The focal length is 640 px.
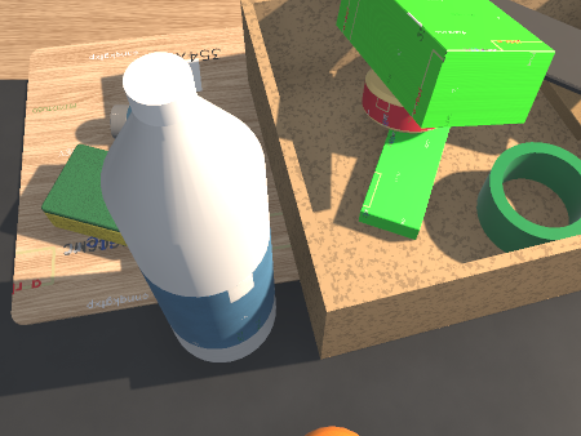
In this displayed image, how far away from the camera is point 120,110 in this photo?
2.003ft

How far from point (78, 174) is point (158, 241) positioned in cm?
28.0

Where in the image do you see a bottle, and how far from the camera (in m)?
[193,210], 0.318 m

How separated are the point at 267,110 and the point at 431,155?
0.557ft

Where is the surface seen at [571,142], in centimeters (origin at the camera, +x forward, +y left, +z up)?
(62.6, -28.6, 7.7)

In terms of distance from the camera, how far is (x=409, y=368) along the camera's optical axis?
0.54 meters

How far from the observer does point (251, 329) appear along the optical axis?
49.0 centimetres

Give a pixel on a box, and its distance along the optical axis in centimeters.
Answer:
[440, 44], 41.7 centimeters

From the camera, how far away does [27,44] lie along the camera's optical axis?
5.451ft

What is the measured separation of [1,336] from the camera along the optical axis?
55.1 centimetres

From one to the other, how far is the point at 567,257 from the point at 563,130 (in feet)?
0.73

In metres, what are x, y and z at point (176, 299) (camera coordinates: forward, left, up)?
(0.408, 0.071, -0.050)

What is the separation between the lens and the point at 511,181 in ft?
1.99

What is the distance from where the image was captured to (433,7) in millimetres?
469

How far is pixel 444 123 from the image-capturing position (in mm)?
456
